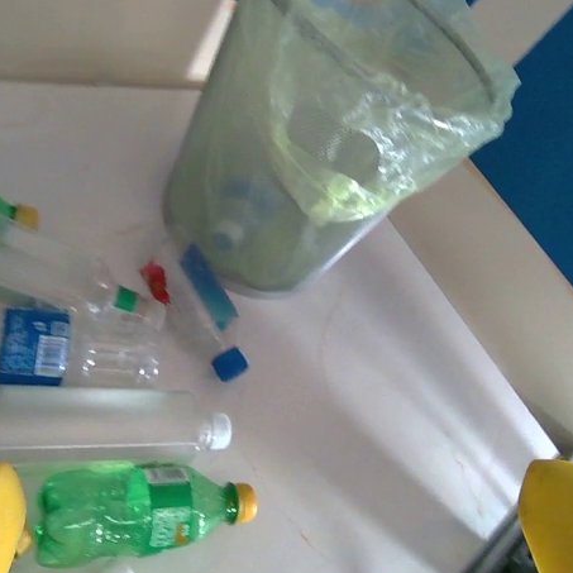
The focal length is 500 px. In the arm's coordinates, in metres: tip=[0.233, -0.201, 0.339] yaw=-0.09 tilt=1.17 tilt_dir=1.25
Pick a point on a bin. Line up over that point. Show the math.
Bin: pixel (235, 190)
Spot straight below the gripper: below the picture
Offset right in the picture ≈ 0.072 m
Offset up in the picture ≈ 0.338 m
Picture right, in the arm's axes = (cos(yaw), sin(yaw)) = (cos(-0.09), sin(-0.09)) = (0.996, -0.090)
Picture up, in the arm's axes = (-sin(yaw), cos(yaw)) = (0.090, 0.996)
Move = offset right × picture right + offset up × picture up = 0.072 × (0.996, -0.090) + 0.338 × (0.090, 0.996) = (0.102, 0.330) m
Goal = tip + move = (0.233, -0.201) + (0.102, 0.330) = (0.335, 0.129) m
Length of the move = √(0.102² + 0.330²) = 0.345 m
Lined up to begin with (within 0.02 m)? 0.345 ≥ 0.02, so no
